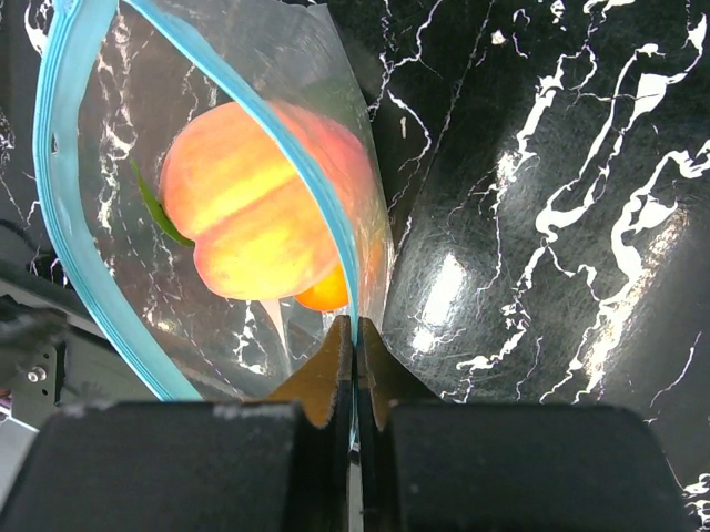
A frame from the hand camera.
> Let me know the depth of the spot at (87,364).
37 cm
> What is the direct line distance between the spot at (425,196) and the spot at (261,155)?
14 cm
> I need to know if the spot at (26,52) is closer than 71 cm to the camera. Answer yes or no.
yes
